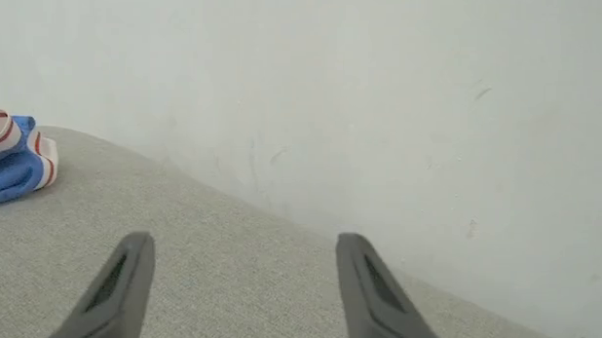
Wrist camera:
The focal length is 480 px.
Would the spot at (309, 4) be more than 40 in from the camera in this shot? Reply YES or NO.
NO
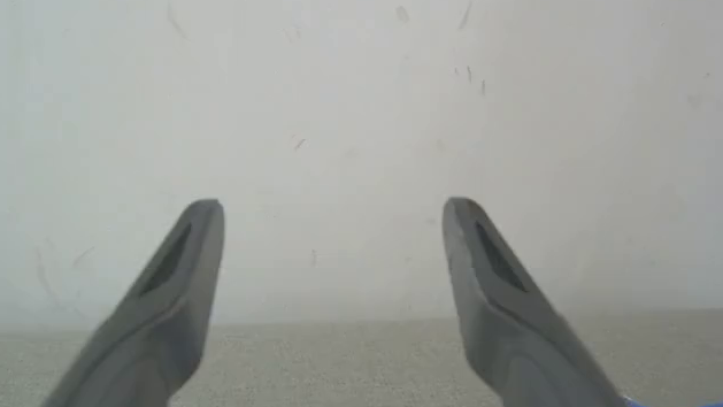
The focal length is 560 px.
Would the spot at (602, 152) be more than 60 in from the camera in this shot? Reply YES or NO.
NO
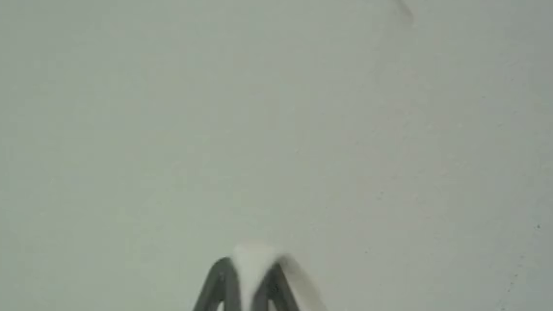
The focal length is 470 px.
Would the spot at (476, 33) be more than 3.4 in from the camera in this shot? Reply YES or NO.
YES
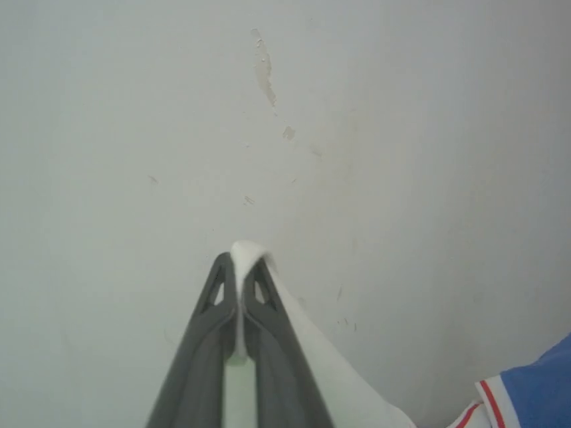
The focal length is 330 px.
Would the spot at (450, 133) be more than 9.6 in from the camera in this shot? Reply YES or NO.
YES
